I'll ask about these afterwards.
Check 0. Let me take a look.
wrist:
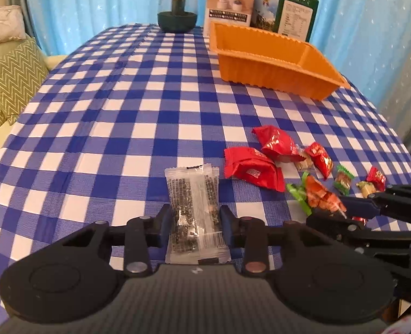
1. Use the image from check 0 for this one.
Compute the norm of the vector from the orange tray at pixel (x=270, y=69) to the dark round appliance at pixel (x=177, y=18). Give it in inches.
Roughly 14.9 inches
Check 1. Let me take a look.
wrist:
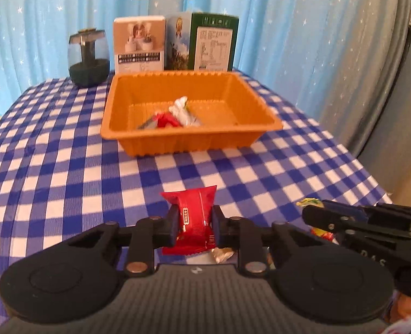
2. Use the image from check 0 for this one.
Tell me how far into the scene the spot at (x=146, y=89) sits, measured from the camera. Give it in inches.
Roughly 11.5 inches
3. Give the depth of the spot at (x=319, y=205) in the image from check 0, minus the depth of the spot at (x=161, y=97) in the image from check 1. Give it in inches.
-9.8 inches
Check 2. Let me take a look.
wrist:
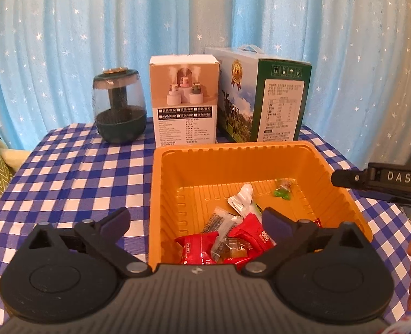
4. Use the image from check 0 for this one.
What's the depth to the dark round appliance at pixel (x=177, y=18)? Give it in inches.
Roughly 18.6 inches
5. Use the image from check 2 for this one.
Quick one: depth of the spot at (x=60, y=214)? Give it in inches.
Roughly 10.3 inches
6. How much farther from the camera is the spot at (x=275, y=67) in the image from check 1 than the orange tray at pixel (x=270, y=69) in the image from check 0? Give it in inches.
19.9 inches
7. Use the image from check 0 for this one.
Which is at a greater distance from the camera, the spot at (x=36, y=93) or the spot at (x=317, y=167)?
The spot at (x=36, y=93)
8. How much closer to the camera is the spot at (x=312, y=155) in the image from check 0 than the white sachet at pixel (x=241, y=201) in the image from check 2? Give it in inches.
2.4 inches
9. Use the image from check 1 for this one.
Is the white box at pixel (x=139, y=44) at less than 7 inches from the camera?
No
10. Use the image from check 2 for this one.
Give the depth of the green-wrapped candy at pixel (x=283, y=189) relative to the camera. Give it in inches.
Roughly 12.4 inches
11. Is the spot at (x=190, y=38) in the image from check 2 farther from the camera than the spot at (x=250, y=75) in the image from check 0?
Yes
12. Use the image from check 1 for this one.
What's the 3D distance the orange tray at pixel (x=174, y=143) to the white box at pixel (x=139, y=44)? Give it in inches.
Roughly 12.8 inches
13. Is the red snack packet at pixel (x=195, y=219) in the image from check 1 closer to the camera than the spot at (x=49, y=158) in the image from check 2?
Yes
